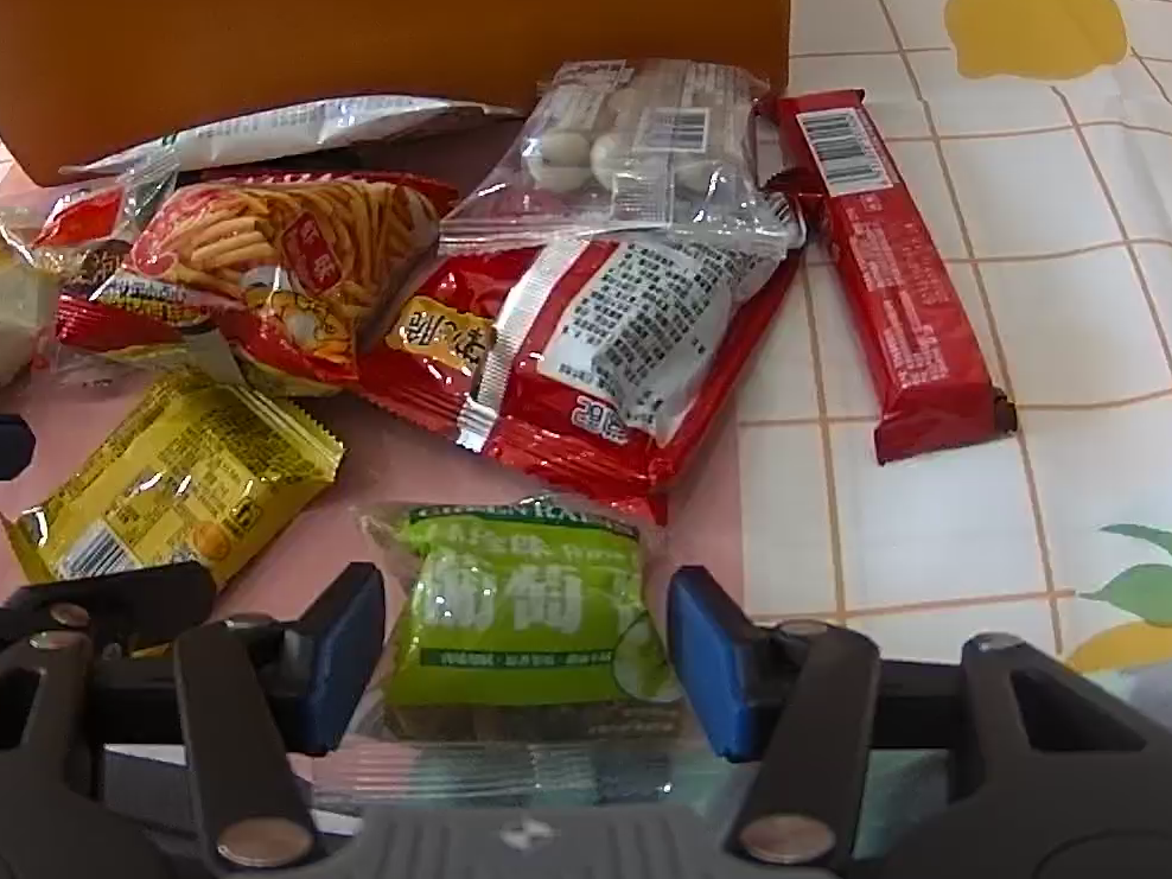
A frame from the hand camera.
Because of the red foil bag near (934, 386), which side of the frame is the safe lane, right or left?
left
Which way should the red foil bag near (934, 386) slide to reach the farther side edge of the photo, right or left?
left
